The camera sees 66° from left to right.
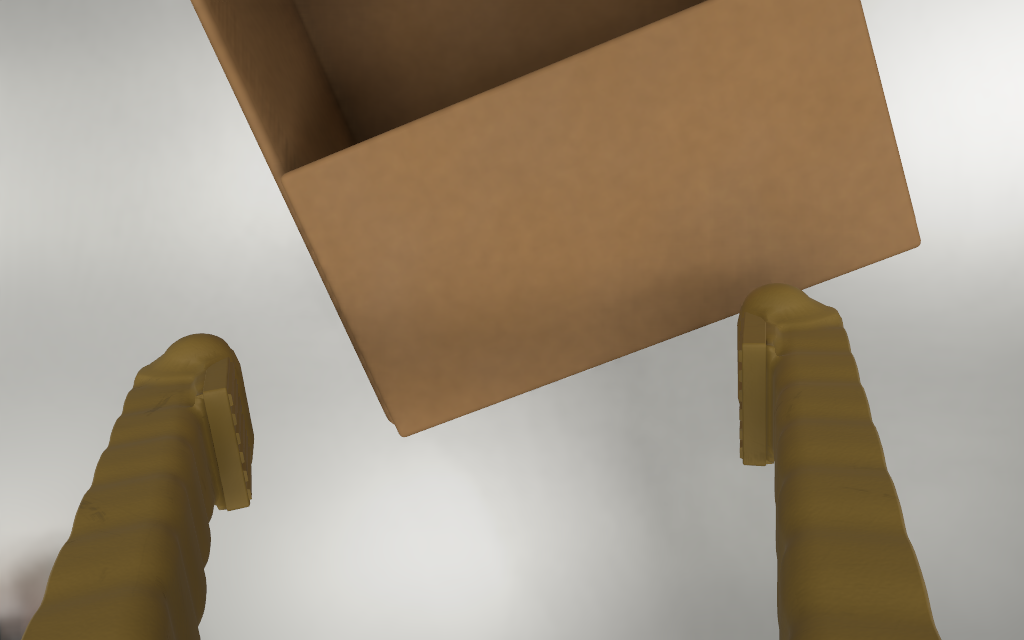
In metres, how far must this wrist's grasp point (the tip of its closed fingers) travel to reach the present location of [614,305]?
0.043

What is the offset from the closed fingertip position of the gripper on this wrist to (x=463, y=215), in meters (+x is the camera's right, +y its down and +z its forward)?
(-0.008, -0.047, 0.001)

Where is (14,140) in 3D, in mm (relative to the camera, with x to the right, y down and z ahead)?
(-228, -82, 362)

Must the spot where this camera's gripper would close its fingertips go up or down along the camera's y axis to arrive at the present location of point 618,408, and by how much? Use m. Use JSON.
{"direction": "down", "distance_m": 0.029}

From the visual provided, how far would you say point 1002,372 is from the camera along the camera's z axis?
398mm

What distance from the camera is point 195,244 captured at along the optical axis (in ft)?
1.234

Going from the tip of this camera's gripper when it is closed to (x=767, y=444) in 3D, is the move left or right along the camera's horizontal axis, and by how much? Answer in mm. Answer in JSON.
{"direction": "right", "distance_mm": 69}

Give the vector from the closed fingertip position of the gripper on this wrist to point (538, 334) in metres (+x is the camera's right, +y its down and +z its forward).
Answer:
(0.014, -0.011, 0.011)

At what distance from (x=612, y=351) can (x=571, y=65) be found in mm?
86

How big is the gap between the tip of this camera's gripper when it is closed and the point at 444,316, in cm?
2.4

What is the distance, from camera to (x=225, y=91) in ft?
1.172

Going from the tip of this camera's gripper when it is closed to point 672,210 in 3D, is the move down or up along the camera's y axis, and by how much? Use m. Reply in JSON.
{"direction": "up", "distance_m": 0.048}

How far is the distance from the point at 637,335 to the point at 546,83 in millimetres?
80

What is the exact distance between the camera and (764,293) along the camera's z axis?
21.3 centimetres

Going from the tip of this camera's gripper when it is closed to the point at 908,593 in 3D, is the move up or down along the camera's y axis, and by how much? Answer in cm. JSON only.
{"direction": "down", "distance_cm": 1.9}

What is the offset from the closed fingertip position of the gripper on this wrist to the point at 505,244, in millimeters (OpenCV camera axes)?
(4, -38, 3)

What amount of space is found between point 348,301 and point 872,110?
0.536ft

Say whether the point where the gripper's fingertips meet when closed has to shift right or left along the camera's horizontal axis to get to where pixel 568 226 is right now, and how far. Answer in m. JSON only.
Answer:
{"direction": "right", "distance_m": 0.023}

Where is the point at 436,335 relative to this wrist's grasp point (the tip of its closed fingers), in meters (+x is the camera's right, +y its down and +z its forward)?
(-0.017, -0.011, 0.011)

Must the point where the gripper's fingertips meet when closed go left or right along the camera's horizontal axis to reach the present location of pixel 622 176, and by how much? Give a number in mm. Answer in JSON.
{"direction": "right", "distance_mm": 38}
